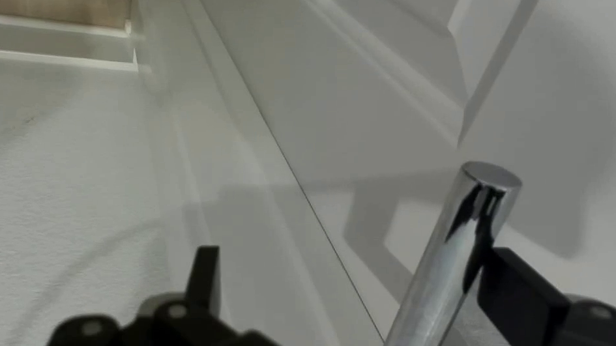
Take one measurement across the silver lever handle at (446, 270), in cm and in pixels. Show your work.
Actual size ≈ 1.9 cm
Edge pixels: (421, 259), (472, 283)
Size in pixels = √((472 - 421)² + (283 - 259)²) = 56 px
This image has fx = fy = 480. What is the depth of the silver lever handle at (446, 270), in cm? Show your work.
Distance from the camera = focal length · actual size / size in pixels = 480 · 1.9 / 56 = 16.3 cm
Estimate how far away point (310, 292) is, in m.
0.323
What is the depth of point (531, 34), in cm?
21.5
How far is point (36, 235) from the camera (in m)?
0.515
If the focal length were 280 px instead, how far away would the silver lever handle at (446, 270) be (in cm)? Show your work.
Distance from the camera = focal length · actual size / size in pixels = 280 · 1.9 / 56 = 9.5 cm
